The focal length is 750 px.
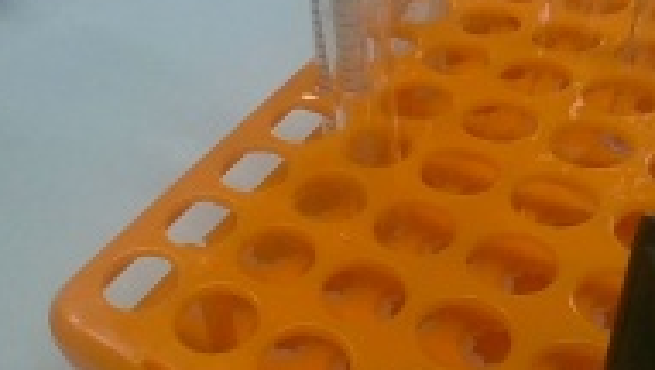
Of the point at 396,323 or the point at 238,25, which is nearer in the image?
the point at 396,323

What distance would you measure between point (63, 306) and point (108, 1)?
0.262 metres

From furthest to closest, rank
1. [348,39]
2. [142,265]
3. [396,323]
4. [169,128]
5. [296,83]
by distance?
1. [169,128]
2. [296,83]
3. [348,39]
4. [142,265]
5. [396,323]

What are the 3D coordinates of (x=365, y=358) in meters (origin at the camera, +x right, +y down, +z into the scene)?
(0.007, 0.034, 0.148)

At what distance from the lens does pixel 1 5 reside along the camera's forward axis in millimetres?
393

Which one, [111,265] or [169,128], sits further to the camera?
[169,128]

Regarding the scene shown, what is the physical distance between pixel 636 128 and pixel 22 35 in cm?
28.9

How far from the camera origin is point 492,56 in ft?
0.741

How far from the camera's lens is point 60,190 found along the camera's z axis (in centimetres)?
27.0

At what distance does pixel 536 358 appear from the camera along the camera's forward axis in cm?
14.7

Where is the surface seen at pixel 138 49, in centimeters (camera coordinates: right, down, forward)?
(-8.8, -6.4, 34.5)

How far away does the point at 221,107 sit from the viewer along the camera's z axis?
0.304m

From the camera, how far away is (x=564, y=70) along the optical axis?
0.718 ft

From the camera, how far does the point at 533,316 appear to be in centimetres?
15.4

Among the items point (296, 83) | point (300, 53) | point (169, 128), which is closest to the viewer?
point (296, 83)

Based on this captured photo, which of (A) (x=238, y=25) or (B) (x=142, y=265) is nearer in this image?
(B) (x=142, y=265)

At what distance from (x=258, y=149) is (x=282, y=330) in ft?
0.204

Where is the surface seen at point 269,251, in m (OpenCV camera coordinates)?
(-0.014, 0.016, 0.177)

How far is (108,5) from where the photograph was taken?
38.2 cm

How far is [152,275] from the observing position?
6.90 inches

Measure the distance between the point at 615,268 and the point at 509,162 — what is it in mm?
38

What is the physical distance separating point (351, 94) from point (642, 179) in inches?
2.77

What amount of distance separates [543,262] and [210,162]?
8.5cm
